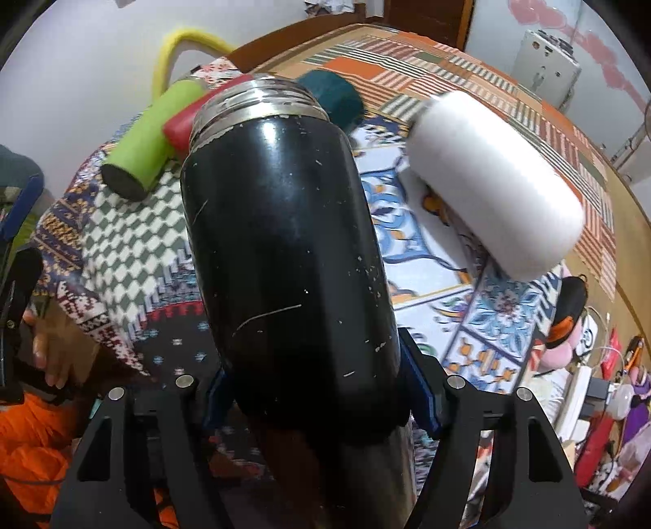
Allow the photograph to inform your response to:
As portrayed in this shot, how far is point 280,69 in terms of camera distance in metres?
0.610

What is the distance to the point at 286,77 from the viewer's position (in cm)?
58.3

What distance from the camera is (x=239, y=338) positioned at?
0.072m

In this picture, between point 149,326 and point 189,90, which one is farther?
point 189,90

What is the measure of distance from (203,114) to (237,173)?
4.3 centimetres

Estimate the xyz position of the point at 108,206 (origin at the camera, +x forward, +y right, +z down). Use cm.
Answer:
(21.5, -25.1, -7.7)

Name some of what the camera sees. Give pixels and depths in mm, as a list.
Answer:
- green cup (150,138): 188 mm
- white cup (496,183): 115 mm
- black flask cup (281,252): 69 mm

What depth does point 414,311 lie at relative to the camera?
158 millimetres

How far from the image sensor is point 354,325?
0.072 metres

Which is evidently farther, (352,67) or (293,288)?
(352,67)

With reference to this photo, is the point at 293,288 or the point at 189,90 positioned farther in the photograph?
the point at 189,90

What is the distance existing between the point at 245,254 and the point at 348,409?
56 millimetres

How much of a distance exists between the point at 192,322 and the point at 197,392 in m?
0.109

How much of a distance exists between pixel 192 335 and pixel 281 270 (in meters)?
0.131

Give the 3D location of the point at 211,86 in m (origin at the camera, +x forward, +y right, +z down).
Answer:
(0.482, -0.281, -0.482)

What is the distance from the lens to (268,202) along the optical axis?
6.9cm

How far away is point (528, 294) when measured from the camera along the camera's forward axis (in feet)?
0.499

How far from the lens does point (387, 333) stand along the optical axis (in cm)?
7.9
